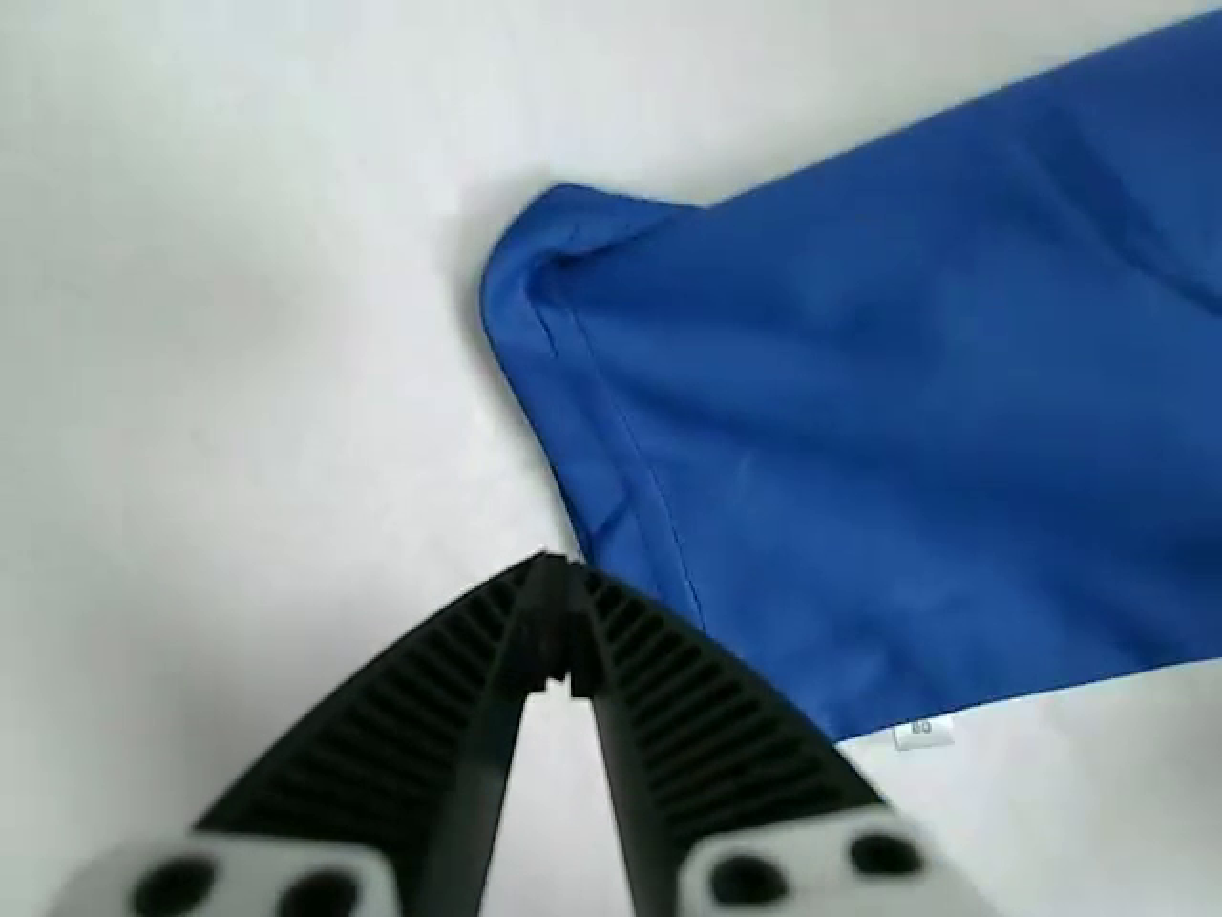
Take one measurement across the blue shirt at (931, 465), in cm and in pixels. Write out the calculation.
Actual size ≈ 14.0 cm
Edges: (848, 154), (994, 700)
Size in pixels = √((994 − 848)² + (700 − 154)²) = 565 px
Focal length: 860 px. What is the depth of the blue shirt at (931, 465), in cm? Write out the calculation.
Depth = focal length × actual size ÷ size in pixels = 860 × 14.0 ÷ 565 = 21.3 cm
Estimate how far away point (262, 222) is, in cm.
20.3
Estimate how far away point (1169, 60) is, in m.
0.18
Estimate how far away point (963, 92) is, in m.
0.18
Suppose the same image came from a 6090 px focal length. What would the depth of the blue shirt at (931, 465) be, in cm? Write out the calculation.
Depth = focal length × actual size ÷ size in pixels = 6090 × 14.0 ÷ 565 = 150.9 cm
